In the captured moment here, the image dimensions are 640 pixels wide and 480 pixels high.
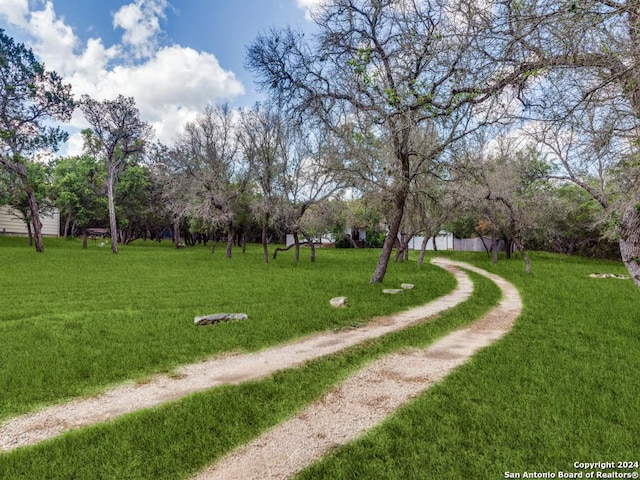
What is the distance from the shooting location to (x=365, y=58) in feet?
23.1

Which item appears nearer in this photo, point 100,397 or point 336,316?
point 100,397

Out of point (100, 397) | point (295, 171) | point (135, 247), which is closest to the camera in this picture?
point (100, 397)

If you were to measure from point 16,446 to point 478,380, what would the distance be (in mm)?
5456

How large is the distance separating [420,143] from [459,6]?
7477 millimetres

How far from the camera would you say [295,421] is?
13.0 ft

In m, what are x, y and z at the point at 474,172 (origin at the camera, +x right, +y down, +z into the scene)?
(5.77, -2.52, 13.05)

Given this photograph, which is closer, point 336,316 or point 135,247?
point 336,316

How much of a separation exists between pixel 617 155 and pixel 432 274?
39.2ft

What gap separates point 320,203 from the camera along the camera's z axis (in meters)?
22.3

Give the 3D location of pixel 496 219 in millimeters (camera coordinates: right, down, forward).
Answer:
(12689, -1474, 25125)

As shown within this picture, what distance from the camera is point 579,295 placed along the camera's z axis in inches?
497

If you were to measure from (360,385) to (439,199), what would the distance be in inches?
540

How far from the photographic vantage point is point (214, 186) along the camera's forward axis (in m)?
25.8

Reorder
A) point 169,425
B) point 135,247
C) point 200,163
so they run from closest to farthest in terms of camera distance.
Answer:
point 169,425, point 200,163, point 135,247

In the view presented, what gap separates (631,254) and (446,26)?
5.27 metres

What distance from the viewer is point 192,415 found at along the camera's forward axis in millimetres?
4004

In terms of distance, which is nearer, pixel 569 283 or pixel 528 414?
pixel 528 414

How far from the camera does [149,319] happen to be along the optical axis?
8.34m

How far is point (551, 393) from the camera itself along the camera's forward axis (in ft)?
14.8

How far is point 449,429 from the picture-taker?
3703 mm

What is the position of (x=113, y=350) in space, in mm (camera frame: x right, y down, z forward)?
(-3644, 1950, 6168)

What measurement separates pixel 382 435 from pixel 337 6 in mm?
11617
